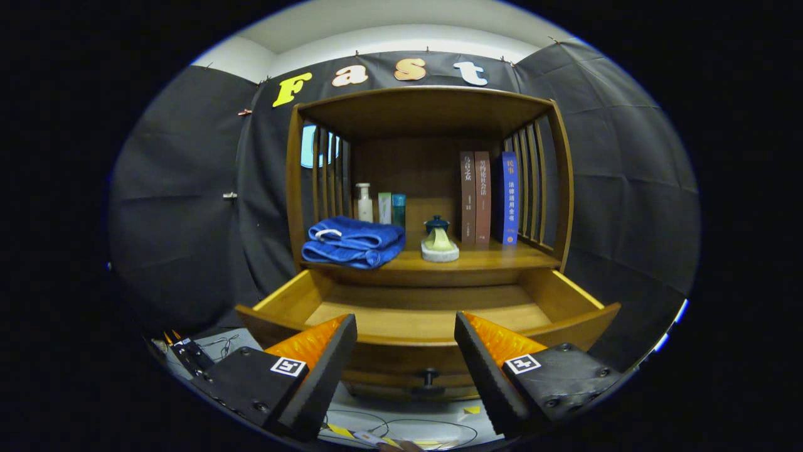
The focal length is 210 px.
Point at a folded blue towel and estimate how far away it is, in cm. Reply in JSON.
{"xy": [352, 242], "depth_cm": 37.5}
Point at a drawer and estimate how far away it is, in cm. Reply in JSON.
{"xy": [568, 298], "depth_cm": 25.3}
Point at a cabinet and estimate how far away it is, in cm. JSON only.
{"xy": [428, 188], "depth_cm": 65.6}
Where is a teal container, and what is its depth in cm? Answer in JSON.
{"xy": [399, 209], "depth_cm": 57.0}
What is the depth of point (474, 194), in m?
0.482
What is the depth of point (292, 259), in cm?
113.1
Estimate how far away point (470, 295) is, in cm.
44.0
